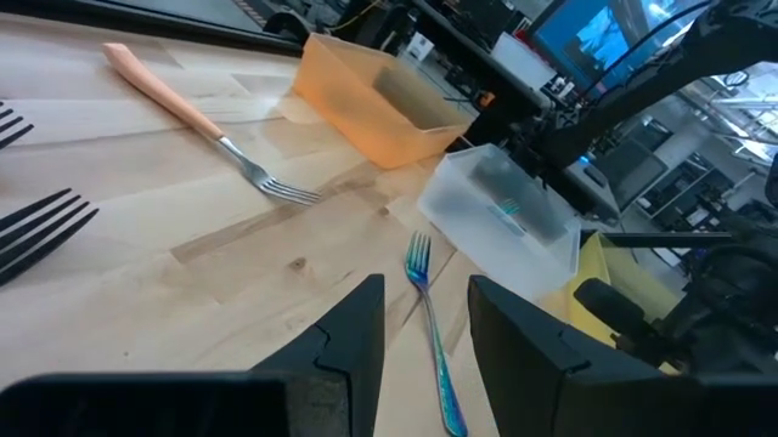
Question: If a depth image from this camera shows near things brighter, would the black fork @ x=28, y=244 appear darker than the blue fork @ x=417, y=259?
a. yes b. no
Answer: b

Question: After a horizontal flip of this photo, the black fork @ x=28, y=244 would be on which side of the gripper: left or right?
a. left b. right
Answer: b

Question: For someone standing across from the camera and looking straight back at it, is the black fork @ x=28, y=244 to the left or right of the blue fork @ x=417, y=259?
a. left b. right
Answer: b

